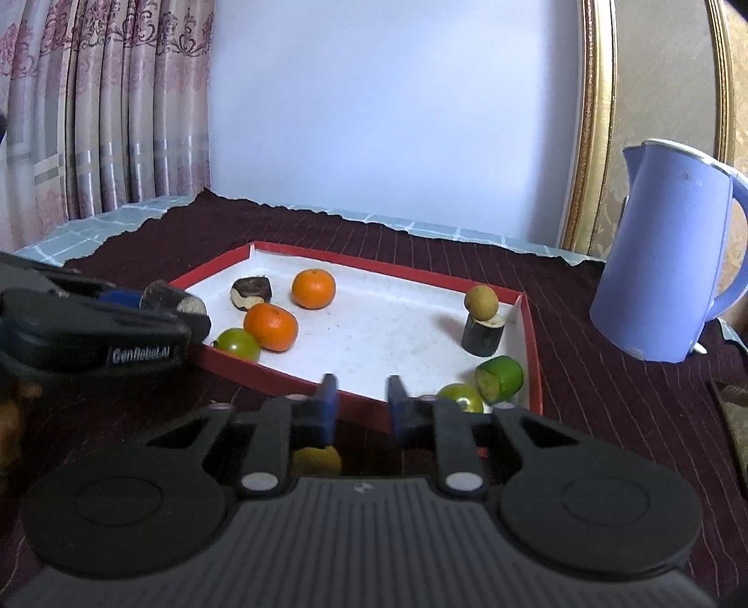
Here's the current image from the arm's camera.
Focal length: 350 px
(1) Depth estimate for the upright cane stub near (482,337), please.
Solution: 26.7 cm
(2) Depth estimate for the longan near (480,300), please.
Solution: 26.0 cm
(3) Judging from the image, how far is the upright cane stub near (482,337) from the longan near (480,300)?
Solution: 3.0 cm
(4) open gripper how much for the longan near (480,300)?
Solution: 2.6 cm
